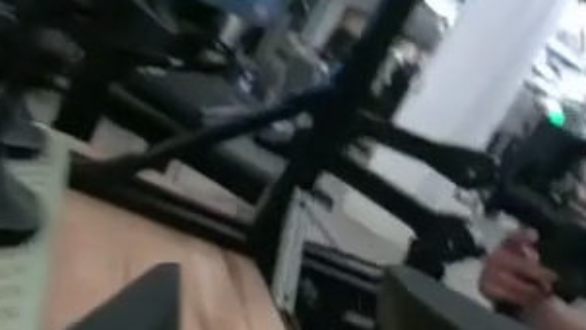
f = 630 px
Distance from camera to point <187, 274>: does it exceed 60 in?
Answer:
No.
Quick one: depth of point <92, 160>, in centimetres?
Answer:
73.9 cm.
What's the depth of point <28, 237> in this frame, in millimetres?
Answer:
266 mm.
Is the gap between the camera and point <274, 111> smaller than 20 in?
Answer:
No.
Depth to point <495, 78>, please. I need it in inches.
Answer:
146.4 in.
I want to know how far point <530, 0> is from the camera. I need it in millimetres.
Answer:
3644 mm.
